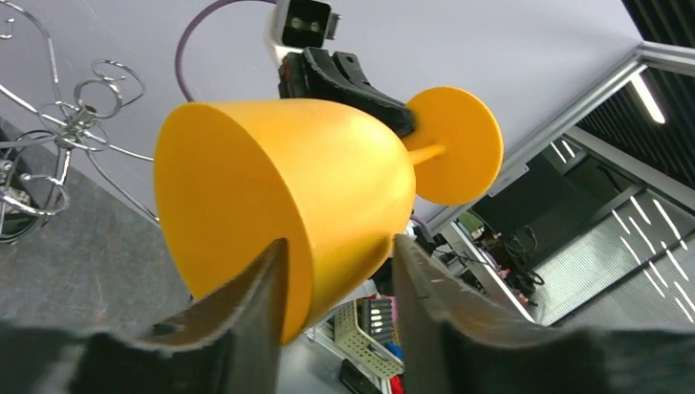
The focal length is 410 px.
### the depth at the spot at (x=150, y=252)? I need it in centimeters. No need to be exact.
About 77 cm.

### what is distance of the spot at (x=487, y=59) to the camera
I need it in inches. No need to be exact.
About 30 in.

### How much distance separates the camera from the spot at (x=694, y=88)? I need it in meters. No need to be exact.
About 2.85 m.

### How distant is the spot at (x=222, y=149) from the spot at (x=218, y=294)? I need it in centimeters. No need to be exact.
About 7 cm.

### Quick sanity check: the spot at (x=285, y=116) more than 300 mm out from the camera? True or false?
False.

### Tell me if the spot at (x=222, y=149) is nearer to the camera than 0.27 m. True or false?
True.

